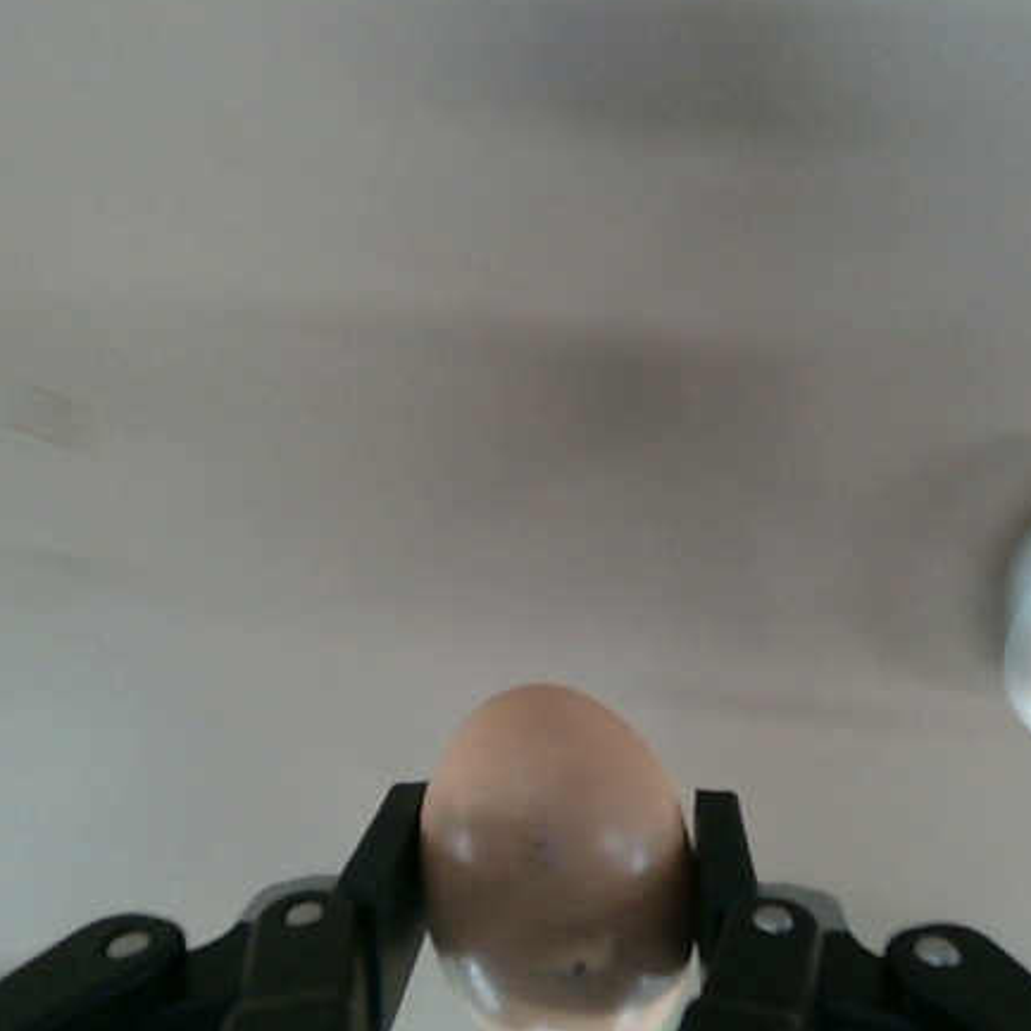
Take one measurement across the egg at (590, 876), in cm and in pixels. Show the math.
Real size ≈ 3.8 cm
Edges: (425, 887), (688, 870)
Apparent size = √((688 - 425)² + (887 - 870)²) = 264 px
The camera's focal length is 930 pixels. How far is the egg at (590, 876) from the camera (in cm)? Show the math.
Depth = focal length · real size / apparent size = 930 · 3.8 / 264 = 13.4 cm
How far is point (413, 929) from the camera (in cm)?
14.2
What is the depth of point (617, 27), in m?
0.256
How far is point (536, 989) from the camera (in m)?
0.125
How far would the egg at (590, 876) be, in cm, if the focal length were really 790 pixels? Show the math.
Depth = focal length · real size / apparent size = 790 · 3.8 / 264 = 11.4 cm
